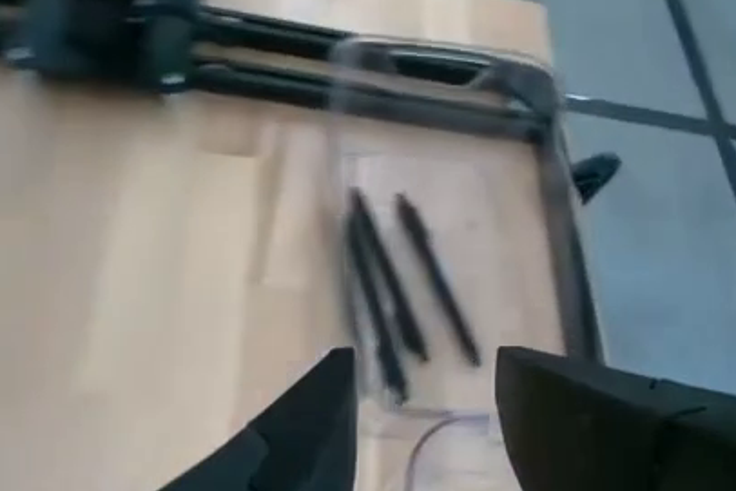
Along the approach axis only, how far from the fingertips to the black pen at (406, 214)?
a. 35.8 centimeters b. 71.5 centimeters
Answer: a
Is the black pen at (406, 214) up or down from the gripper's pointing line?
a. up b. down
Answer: b
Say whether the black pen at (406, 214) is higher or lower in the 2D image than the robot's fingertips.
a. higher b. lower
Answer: a
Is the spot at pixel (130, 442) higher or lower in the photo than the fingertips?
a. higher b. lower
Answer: b
